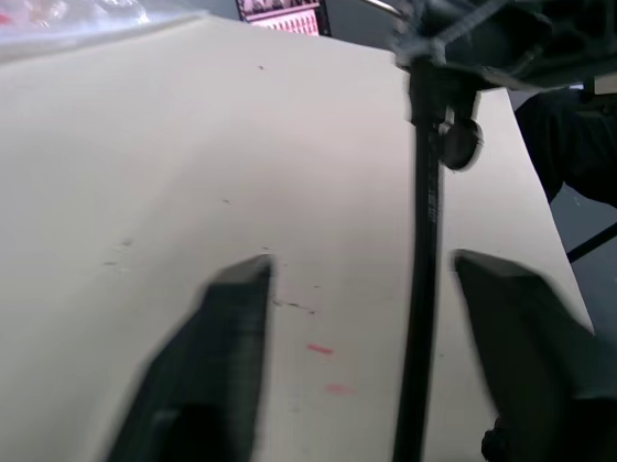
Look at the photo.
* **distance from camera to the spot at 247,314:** 2.8 inches
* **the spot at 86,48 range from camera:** 16.0 inches
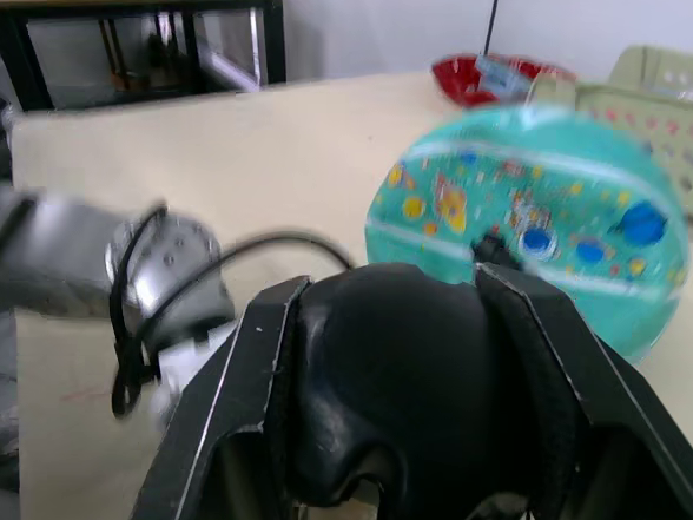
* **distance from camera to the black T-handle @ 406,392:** 2.6 inches
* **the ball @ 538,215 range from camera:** 9.3 inches
